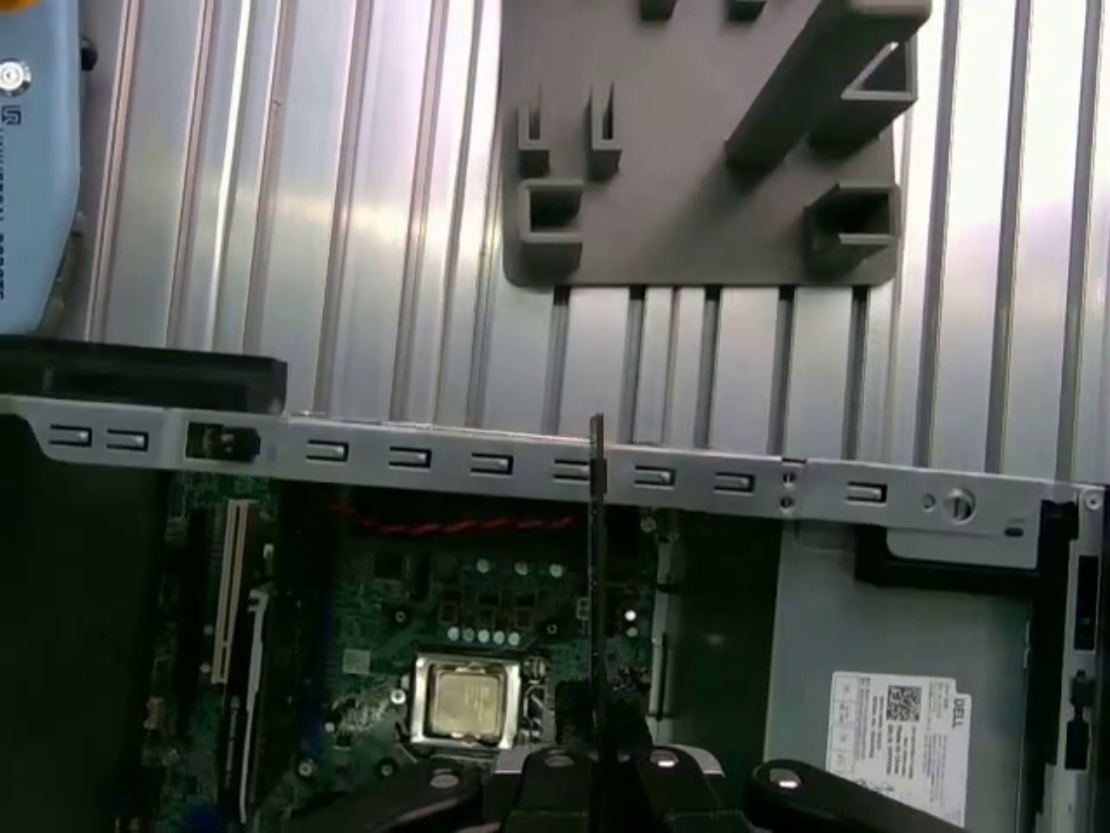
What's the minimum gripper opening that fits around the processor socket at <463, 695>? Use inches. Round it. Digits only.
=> 2
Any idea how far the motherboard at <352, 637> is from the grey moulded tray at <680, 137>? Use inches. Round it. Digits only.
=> 12
